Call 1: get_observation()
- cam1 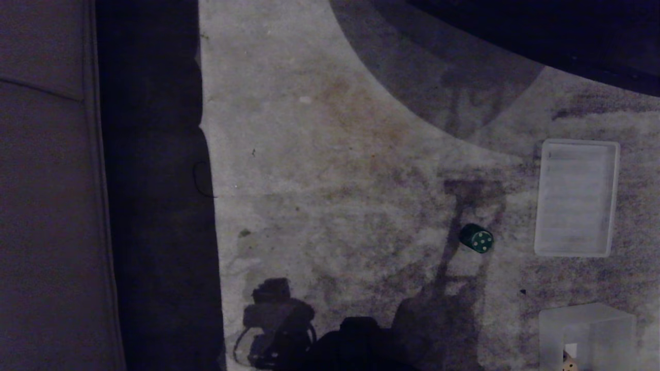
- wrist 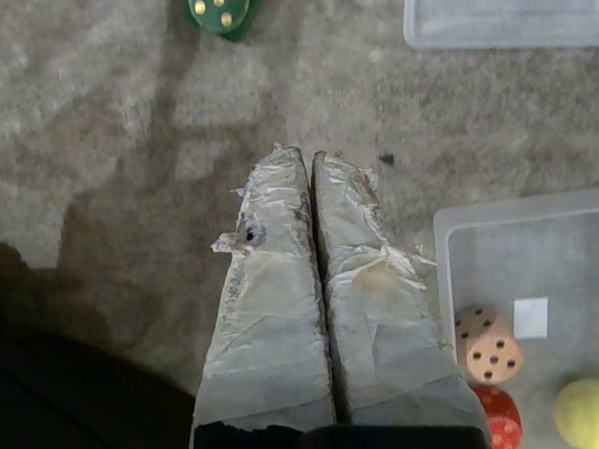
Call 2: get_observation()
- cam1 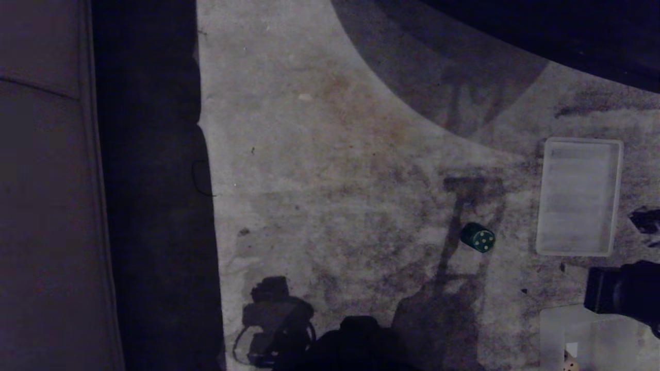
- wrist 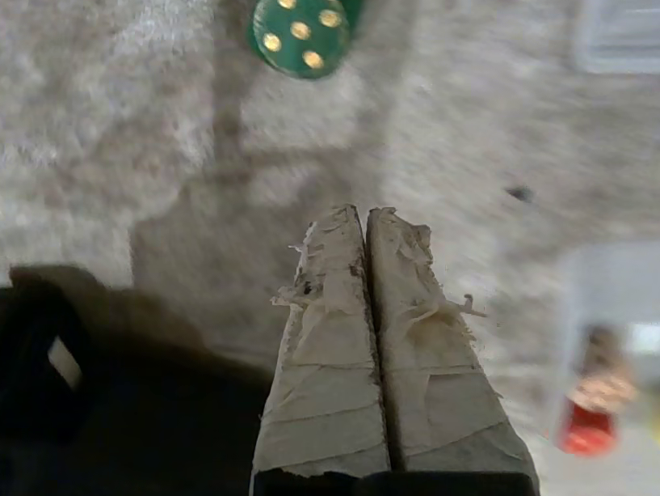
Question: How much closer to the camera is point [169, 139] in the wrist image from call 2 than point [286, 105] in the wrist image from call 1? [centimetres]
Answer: 10.8 centimeters

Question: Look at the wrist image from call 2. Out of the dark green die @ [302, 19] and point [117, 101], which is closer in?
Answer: the dark green die @ [302, 19]

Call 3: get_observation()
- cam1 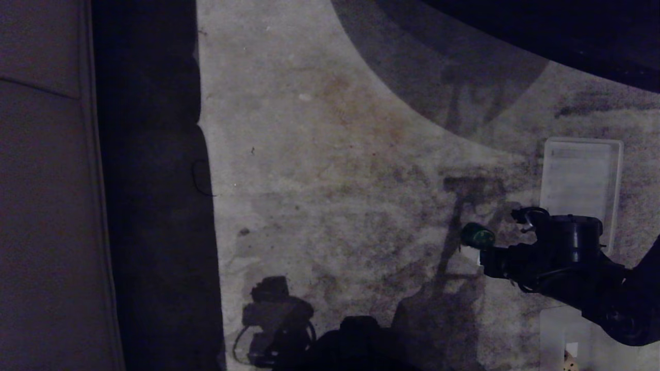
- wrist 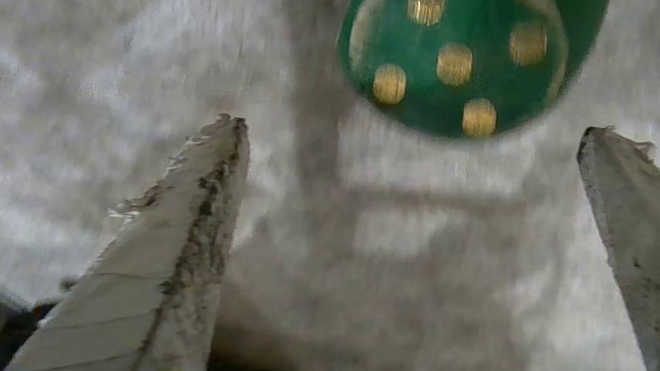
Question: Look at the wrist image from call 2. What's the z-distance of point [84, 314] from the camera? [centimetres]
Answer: about 49.0 centimeters

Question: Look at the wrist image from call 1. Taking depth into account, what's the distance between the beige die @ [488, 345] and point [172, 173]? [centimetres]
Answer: about 31.2 centimeters

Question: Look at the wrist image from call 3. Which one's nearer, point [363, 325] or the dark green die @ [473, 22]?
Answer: the dark green die @ [473, 22]

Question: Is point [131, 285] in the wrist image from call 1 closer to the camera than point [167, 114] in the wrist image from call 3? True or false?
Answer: false

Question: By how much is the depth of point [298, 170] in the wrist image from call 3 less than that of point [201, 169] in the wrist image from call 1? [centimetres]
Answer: 26.3 centimeters

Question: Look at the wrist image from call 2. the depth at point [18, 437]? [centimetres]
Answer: about 36.9 centimeters

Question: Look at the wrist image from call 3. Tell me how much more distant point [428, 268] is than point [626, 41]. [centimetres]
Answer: about 10.9 centimeters

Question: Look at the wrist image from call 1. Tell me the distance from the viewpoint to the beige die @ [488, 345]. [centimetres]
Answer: about 47.9 centimeters

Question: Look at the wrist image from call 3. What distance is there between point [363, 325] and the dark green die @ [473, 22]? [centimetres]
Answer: about 24.6 centimeters

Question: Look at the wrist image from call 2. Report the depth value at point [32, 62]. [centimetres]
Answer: about 32.7 centimeters

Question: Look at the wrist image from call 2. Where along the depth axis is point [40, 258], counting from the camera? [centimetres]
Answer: about 44.5 centimeters

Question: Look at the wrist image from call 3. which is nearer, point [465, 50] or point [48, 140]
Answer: point [465, 50]

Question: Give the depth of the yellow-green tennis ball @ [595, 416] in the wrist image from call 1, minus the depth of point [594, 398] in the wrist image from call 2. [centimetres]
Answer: 6.5 centimeters

